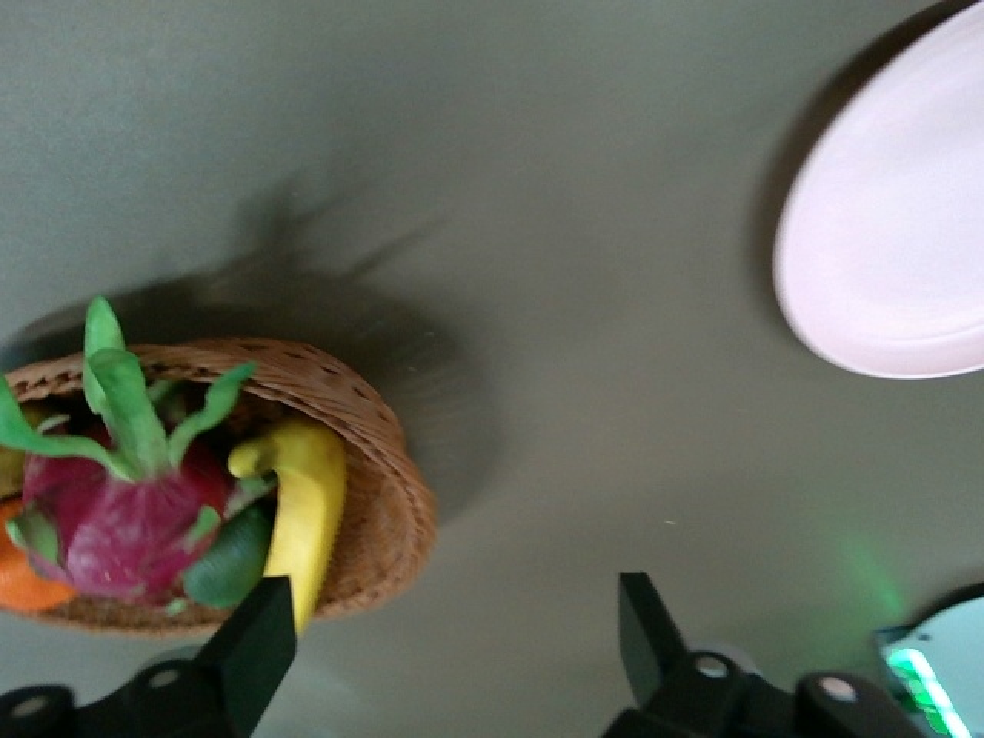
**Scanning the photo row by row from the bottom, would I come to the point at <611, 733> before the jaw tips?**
yes

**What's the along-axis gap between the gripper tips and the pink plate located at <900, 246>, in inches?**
6.0

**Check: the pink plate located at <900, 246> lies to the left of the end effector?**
no

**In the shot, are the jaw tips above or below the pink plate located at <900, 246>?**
below

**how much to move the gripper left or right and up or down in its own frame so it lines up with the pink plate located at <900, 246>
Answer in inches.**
8.7 right, then 4.2 up

